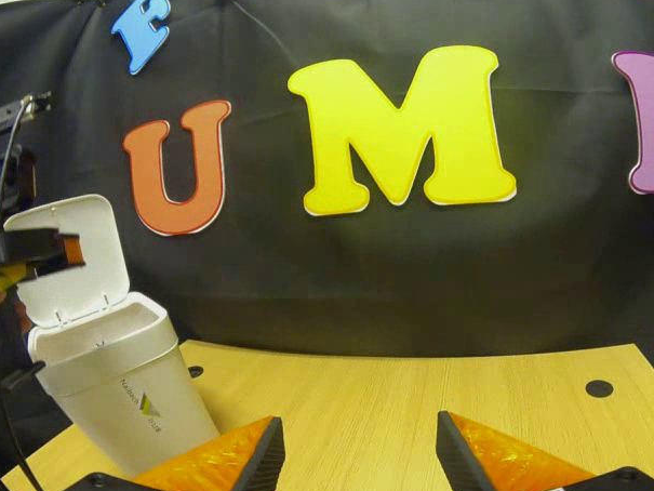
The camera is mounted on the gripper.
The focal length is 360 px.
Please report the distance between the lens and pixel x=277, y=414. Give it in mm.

about 544 mm

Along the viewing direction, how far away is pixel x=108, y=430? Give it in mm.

about 312 mm

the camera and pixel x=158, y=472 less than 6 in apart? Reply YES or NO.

YES

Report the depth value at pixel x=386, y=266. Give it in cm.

about 60.0 cm

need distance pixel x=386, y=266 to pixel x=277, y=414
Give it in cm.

about 36.2 cm

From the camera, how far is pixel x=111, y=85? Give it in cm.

about 64.0 cm

